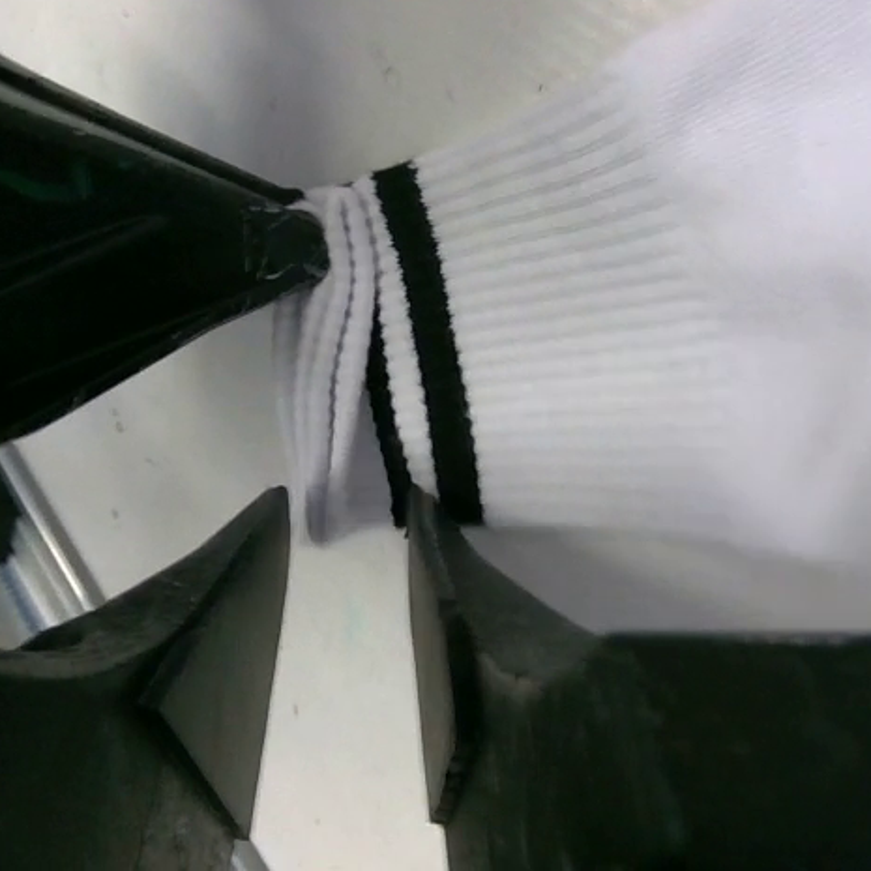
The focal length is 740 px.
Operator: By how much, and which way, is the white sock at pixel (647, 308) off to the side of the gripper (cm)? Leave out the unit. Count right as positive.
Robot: +4.8
